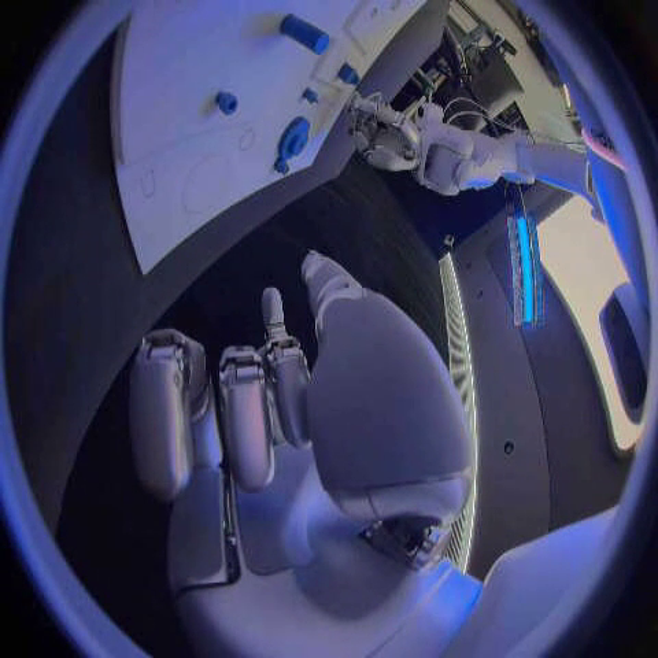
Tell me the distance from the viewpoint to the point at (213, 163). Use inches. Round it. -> 6 inches
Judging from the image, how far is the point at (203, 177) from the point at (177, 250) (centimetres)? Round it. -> 10 centimetres
